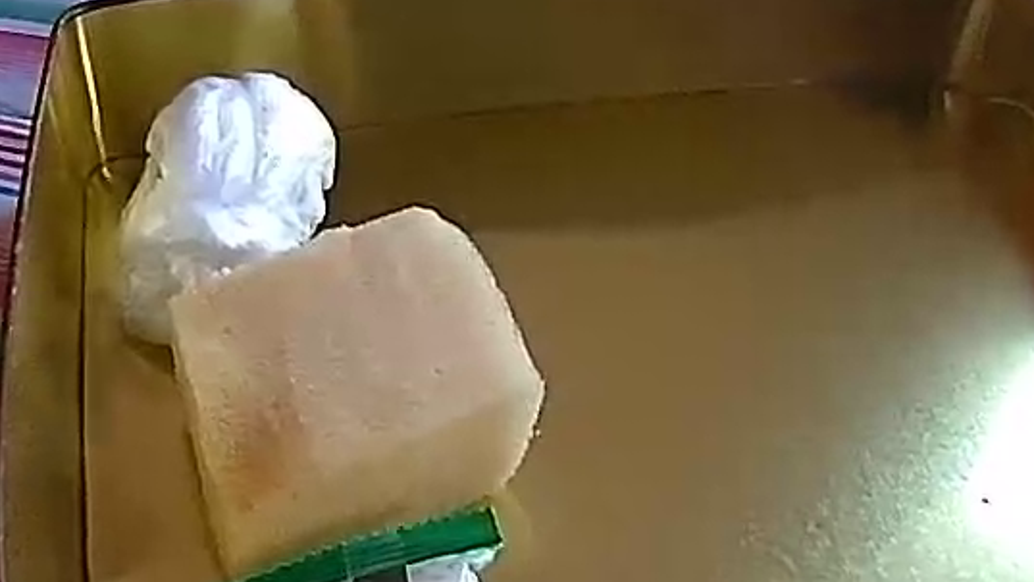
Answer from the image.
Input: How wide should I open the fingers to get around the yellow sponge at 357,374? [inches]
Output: approx. 2.6 inches
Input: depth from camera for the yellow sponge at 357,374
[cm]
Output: approx. 22.3 centimeters
